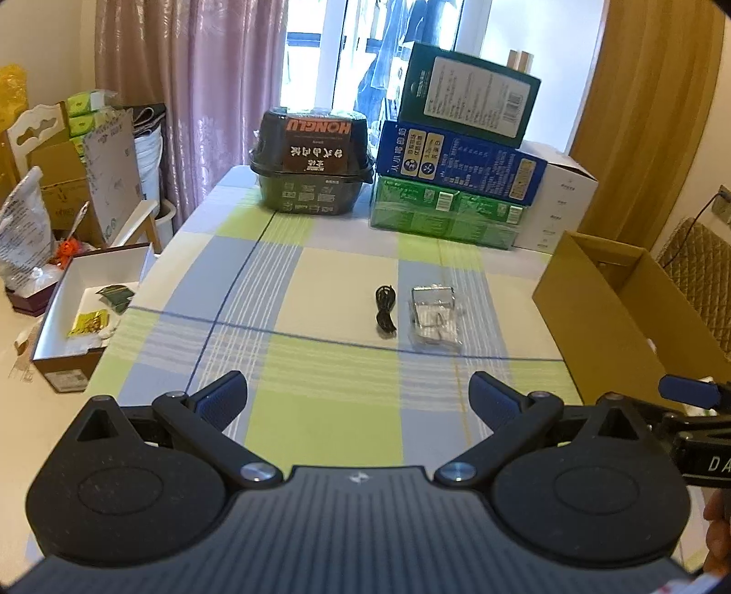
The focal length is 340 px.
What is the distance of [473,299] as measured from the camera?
0.47 metres

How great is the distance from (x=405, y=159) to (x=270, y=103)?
1.10 m

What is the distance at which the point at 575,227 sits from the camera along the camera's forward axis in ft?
1.85

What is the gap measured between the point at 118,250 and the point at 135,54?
1.20 m

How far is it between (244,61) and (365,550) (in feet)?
5.19

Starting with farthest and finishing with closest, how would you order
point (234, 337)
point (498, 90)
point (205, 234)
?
point (205, 234)
point (498, 90)
point (234, 337)

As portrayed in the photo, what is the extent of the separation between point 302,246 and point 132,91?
154.7cm

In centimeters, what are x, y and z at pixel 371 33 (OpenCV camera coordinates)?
(7.0, -149.5, 156.3)

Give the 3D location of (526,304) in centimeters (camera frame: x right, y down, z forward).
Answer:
(25.7, 2.1, 48.0)

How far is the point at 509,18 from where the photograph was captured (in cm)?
81.9

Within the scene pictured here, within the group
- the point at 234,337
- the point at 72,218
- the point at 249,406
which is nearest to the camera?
the point at 249,406

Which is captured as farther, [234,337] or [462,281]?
[462,281]

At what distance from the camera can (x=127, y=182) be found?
1019mm

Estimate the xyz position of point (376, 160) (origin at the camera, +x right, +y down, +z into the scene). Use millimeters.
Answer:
(28, -206, 509)

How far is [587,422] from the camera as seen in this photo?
0.228 ft

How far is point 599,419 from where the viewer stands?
7.0 cm

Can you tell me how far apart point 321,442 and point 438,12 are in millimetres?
2276

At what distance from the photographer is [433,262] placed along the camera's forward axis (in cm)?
52.6

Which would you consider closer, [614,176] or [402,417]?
[402,417]

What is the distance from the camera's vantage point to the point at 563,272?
41.6cm

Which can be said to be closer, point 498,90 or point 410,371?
point 410,371

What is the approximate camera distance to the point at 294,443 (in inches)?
11.20

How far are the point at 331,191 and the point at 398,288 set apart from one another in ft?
0.66
